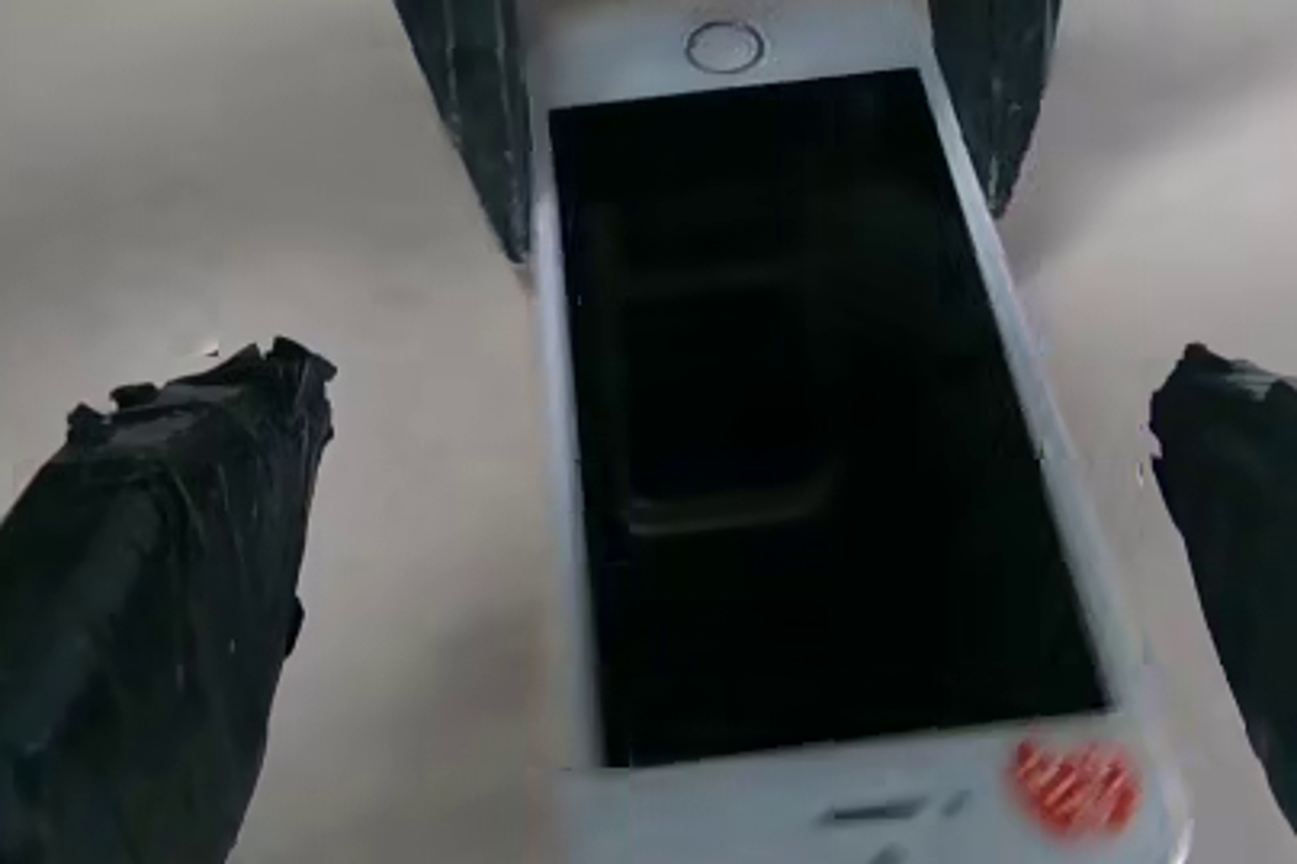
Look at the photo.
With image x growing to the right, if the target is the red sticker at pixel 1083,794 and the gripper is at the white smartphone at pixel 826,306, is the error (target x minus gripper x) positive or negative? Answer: Positive.
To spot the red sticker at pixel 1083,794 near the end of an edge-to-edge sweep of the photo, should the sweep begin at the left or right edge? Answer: Left.
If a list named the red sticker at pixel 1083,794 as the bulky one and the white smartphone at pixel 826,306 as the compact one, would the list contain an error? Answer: Yes.
